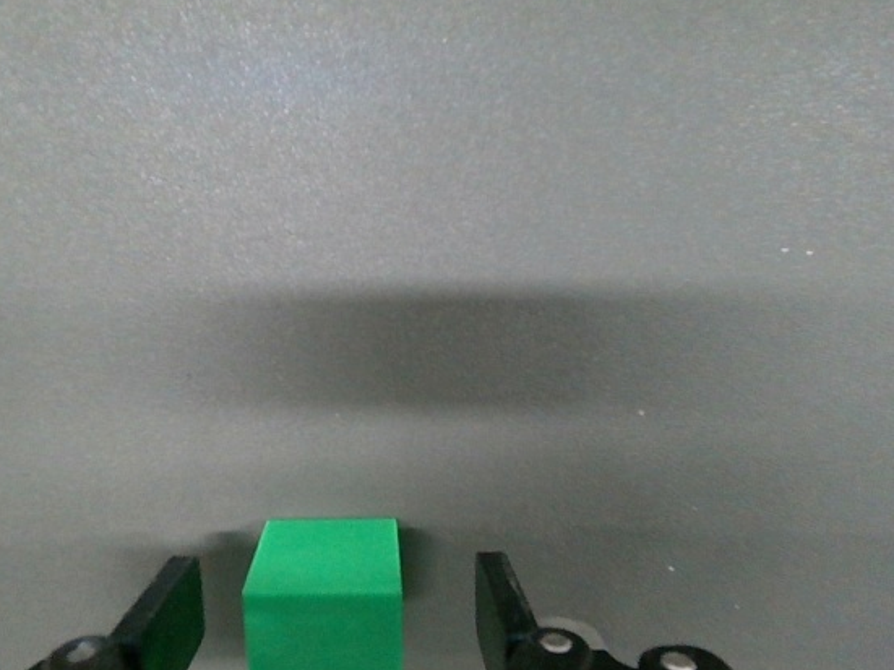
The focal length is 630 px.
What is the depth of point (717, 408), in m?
0.16
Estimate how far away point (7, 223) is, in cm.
14.5
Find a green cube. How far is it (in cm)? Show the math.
Position in the image: (325, 620)
Endpoints: (244, 622), (403, 620)
Apparent size = √((403 − 244)² + (622 − 620)²) = 159 px
Physical size ≈ 3.4 cm
Depth = focal length × physical size / apparent size = 630 × 3.4 / 159 = 13.5 cm
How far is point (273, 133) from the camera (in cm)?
14.2
